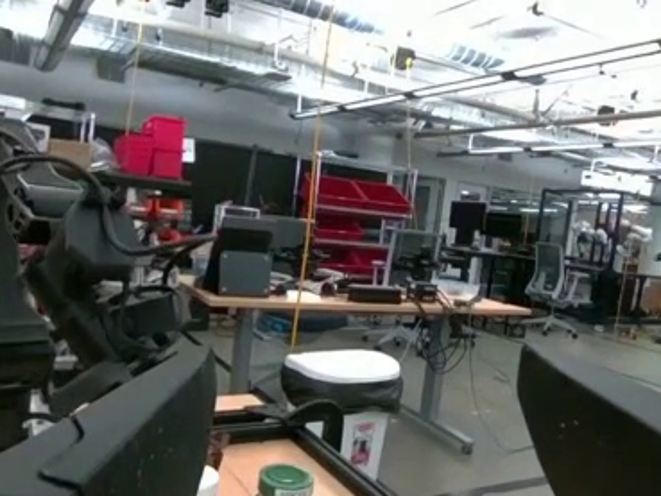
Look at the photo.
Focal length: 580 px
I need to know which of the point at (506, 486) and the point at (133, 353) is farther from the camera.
The point at (506, 486).
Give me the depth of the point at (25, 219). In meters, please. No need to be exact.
Approx. 0.5 m.
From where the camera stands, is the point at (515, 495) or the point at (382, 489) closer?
The point at (382, 489).
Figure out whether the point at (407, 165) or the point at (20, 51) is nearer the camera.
The point at (20, 51).
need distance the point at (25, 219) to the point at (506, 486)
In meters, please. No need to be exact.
Approx. 2.6 m.
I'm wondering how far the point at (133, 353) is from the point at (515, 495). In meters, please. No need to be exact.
Approx. 2.5 m.
